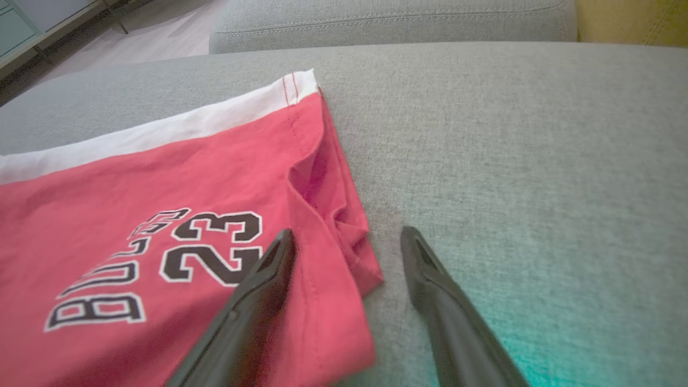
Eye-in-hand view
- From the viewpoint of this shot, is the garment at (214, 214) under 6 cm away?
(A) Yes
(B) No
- B
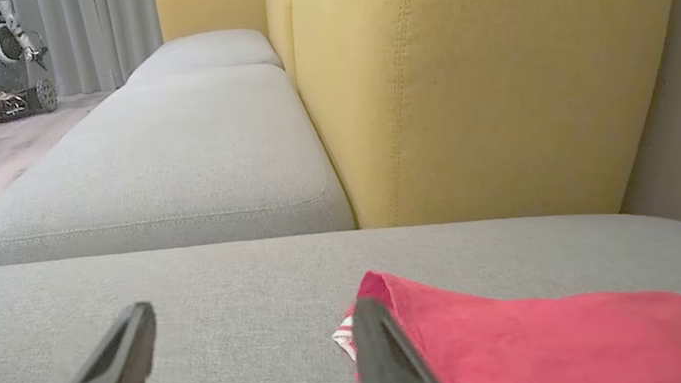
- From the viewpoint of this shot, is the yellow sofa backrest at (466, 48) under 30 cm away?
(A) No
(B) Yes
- A
